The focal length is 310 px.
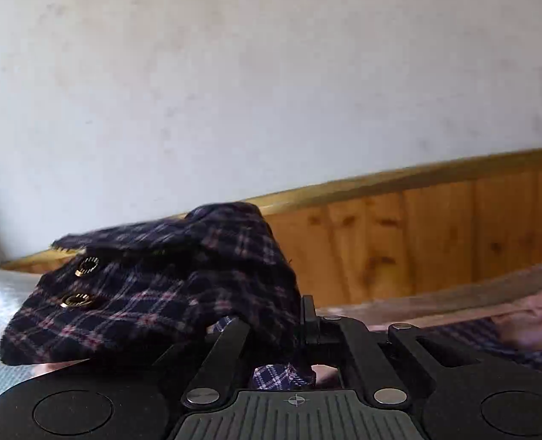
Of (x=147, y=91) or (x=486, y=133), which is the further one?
(x=147, y=91)

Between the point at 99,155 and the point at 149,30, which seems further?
the point at 99,155

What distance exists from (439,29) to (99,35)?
1.378 ft

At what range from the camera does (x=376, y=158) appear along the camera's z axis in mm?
335

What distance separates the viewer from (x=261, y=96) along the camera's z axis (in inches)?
13.19

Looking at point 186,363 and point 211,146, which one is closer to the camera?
point 186,363

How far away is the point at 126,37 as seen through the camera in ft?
1.091

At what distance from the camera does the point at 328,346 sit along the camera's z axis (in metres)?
0.090

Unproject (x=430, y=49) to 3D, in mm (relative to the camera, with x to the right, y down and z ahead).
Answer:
(160, -180, 265)

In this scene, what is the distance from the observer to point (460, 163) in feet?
1.003

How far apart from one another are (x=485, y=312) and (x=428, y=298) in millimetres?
88

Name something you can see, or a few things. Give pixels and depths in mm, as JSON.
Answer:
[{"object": "white wall", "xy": [293, 70], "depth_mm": 314}, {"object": "orange-brown wooden headboard", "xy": [484, 232], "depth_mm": 330}]

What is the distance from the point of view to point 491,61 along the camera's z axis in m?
0.248

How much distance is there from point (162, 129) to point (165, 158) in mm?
38

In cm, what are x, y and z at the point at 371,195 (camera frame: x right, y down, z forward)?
(11.3, -2.9, 34.8)

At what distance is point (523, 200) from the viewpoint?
0.296 metres

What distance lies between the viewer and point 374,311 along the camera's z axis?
0.409m

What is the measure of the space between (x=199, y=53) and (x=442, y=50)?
26.7 centimetres
